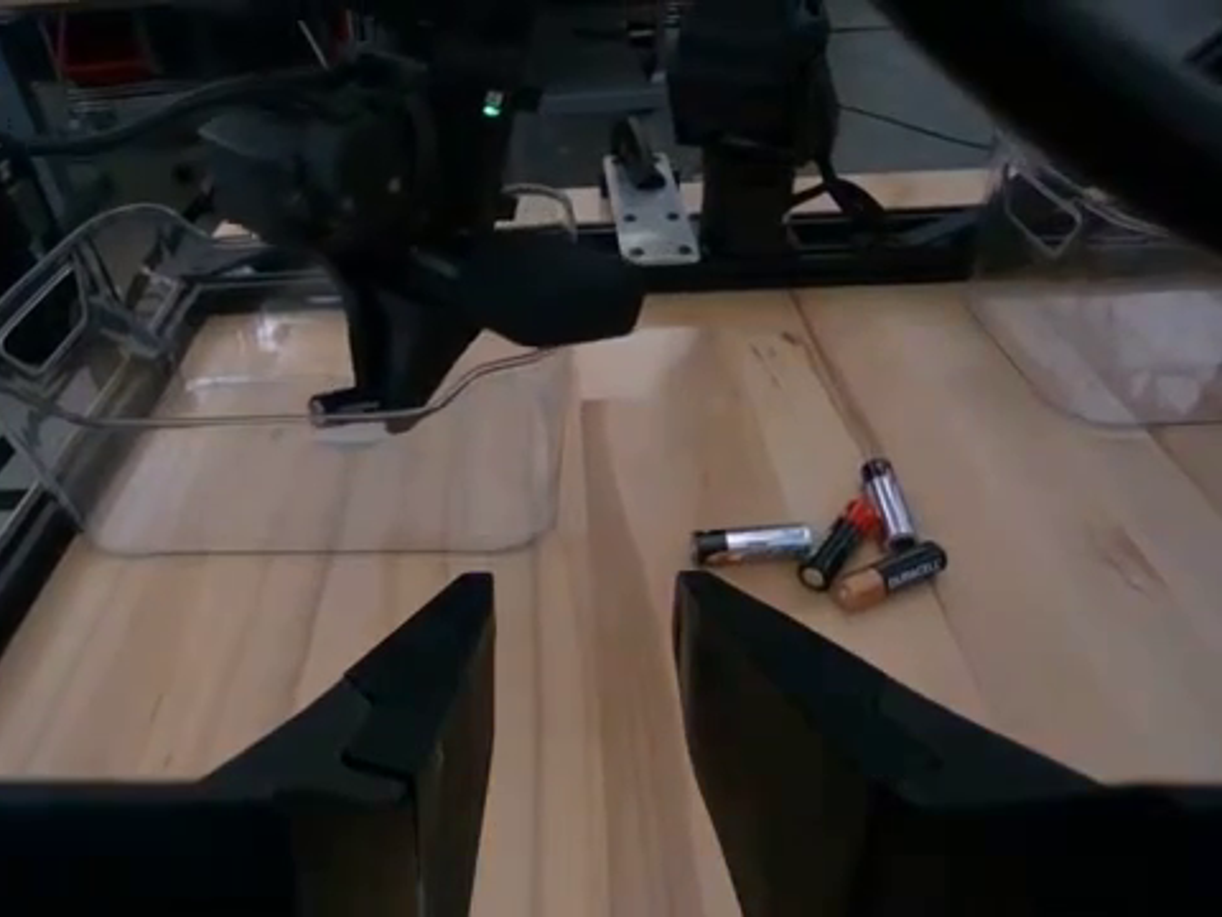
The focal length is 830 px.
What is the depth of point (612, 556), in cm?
36.1
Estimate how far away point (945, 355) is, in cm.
46.2
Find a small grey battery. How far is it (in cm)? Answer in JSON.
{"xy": [765, 543], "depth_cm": 34.7}
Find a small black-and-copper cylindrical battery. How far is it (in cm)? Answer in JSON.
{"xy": [917, 564], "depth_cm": 33.1}
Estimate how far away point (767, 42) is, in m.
0.436
